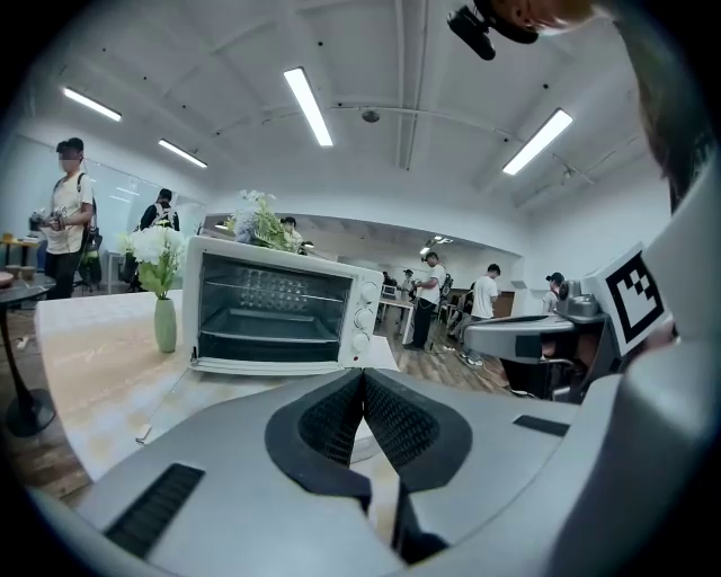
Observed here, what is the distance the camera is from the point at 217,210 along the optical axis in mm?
3694

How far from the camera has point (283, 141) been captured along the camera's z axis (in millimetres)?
3041

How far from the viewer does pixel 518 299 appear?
11.291 feet

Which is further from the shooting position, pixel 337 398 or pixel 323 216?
pixel 323 216

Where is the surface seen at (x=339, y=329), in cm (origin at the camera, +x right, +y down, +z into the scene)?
(-5.5, 10.7, 41.7)

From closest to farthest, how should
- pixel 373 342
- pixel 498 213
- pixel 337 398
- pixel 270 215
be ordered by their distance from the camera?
pixel 337 398
pixel 270 215
pixel 373 342
pixel 498 213

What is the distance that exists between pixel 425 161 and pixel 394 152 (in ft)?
2.296

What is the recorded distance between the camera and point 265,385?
305 mm

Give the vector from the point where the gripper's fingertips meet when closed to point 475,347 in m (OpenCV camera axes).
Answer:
(0.094, 0.001, 0.021)

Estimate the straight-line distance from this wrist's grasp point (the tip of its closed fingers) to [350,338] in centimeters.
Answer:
31.0

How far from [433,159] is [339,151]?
6.906 feet

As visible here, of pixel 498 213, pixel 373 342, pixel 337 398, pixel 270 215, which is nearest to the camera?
pixel 337 398

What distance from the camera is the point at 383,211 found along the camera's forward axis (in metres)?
3.527

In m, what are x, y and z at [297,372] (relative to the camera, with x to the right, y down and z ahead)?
(-0.145, 0.195, 0.352)

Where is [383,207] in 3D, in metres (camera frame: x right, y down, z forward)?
(0.482, -1.741, 3.519)

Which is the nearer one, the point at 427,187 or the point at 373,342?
the point at 373,342

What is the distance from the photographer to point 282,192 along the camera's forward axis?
3.645 metres

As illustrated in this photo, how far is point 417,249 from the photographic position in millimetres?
4791

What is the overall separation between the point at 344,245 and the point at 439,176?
3.067 metres

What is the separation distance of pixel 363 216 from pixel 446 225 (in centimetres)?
186.7

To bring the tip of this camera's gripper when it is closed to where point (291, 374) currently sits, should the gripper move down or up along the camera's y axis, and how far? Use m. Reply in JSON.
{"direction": "down", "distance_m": 0.144}

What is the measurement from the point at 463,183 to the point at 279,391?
15.608ft

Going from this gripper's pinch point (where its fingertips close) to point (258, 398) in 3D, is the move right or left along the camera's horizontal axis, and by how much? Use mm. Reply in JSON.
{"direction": "left", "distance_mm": 57}

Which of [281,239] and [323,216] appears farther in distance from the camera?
[323,216]

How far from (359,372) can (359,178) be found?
4211 millimetres

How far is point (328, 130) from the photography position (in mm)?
1930

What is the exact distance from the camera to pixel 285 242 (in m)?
0.350
